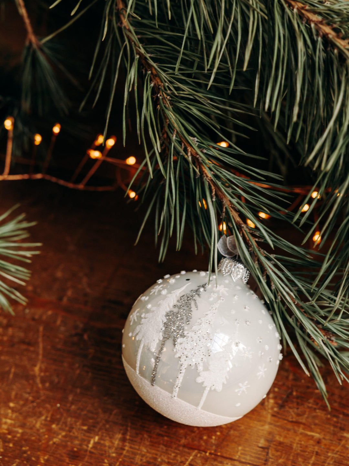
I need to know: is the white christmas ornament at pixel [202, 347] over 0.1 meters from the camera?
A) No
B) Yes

B) Yes

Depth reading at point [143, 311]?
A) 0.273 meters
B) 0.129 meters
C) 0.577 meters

A) 0.273 meters

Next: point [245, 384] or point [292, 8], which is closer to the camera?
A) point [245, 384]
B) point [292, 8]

B) point [292, 8]

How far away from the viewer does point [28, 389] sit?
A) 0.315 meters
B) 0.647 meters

A) 0.315 meters

